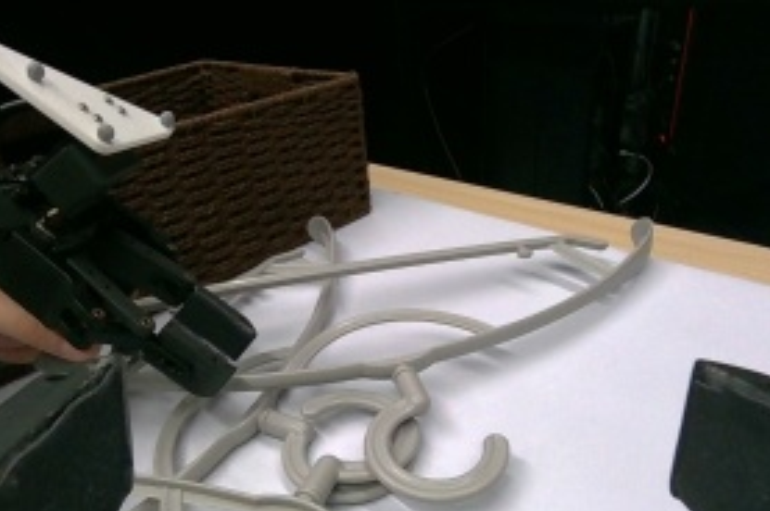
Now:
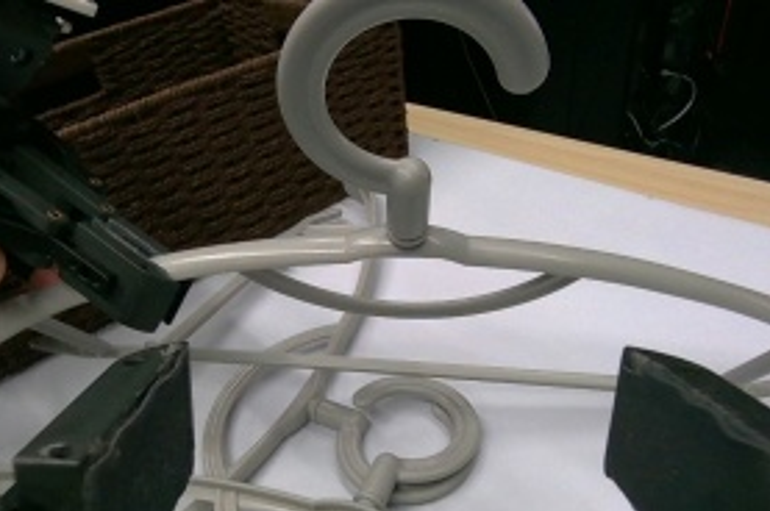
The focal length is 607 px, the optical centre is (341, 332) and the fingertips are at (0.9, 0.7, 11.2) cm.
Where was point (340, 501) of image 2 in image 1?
[280, 496]
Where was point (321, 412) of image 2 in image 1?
[270, 423]
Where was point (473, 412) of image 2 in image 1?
[415, 423]
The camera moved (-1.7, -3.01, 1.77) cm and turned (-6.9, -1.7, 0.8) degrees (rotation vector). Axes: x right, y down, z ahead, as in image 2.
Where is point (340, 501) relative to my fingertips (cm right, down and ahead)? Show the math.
Match in image 1: (280, 496)
Lens distortion: small
Corrected for the turn = (280, 496) rotated by (6.9, 1.7, -0.8) degrees = (301, 420)
Disparity in y = 420 - 501 = -81 px
Pixels from centre = 420 - 332 = 88 px
Depth = (focal length · move down - pixels from centre · move ahead) / disparity = (607 · (-3.01) - 88 · 1.77) / (-81) = (-1827.07 - 155.76) / (-81) = -1982.83 / (-81) = 24.5 cm
Right of the camera = (x - centre x) · depth / focal length = (340 - 341) · 24.5 / 607 = 0.0 cm
Down from the camera = (y - centre y) · depth / focal length = (501 - 332) · 24.5 / 607 = 6.8 cm
Offset = (right, down, depth) - fingertips = (0.0, 6.8, 24.5) - (0.9, 0.7, 11.2) = (-0.9, 6.1, 13.3) cm
Between the fingers? no
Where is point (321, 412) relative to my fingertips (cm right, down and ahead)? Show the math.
Match in image 1: (270, 423)
Lens distortion: small
Corrected for the turn = (270, 423) rotated by (6.9, 1.7, -0.8) degrees = (290, 350)
Disparity in y = 350 - 412 = -62 px
Pixels from centre = 350 - 332 = 18 px
Depth = (focal length · move down - pixels from centre · move ahead) / disparity = (607 · (-3.01) - 18 · 1.77) / (-62) = (-1827.07 - 31.86) / (-62) = -1858.93 / (-62) = 30.0 cm
Right of the camera = (x - centre x) · depth / focal length = (321 - 341) · 30.0 / 607 = -1.0 cm
Down from the camera = (y - centre y) · depth / focal length = (412 - 332) · 30.0 / 607 = 4.0 cm
Offset = (right, down, depth) - fingertips = (-1.0, 4.0, 30.0) - (0.9, 0.7, 11.2) = (-1.9, 3.3, 18.8) cm
Between the fingers? no
